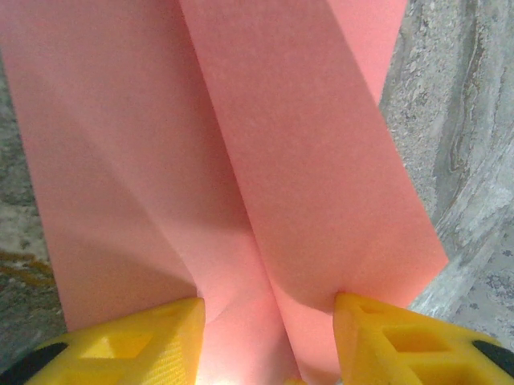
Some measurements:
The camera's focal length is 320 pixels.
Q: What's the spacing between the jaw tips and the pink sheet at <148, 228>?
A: 45 mm
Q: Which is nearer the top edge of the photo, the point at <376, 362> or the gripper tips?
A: the gripper tips
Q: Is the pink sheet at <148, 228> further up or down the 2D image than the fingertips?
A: up
